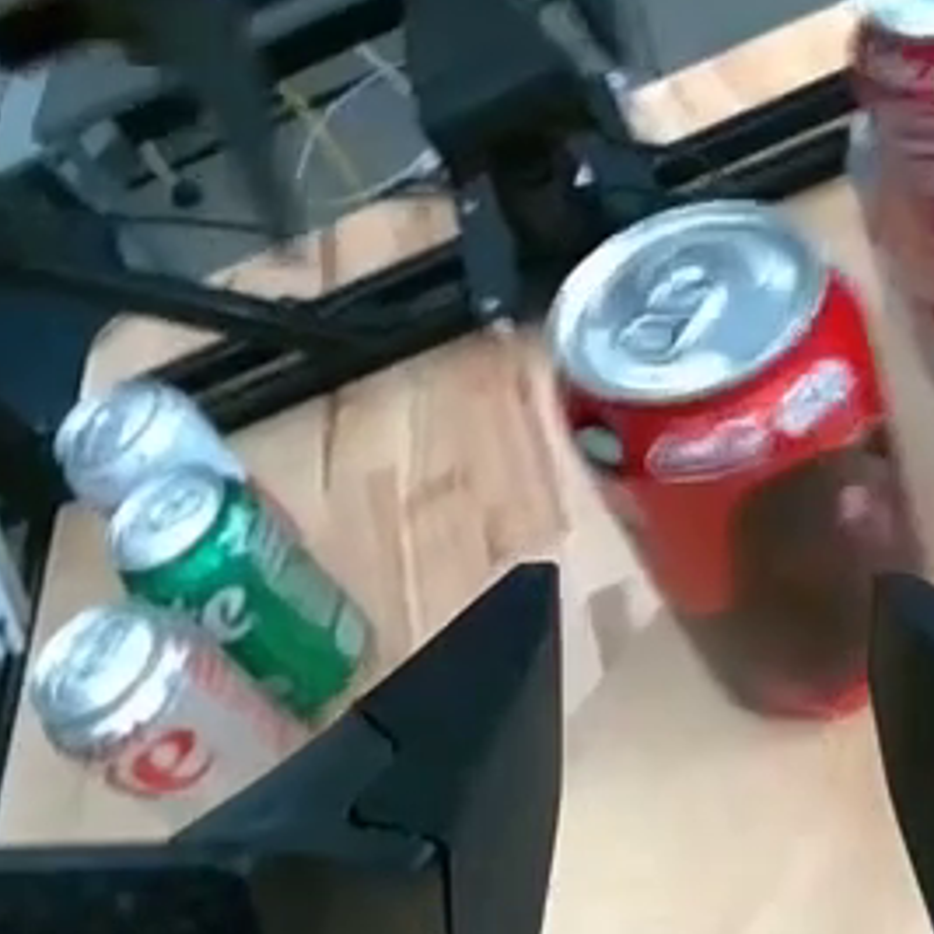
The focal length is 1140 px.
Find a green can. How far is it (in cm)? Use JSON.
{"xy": [208, 554], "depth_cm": 45.8}
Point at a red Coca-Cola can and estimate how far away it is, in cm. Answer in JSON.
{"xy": [704, 323], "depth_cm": 22.0}
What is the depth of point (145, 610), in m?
0.44
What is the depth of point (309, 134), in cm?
282.5
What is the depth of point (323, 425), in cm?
67.6
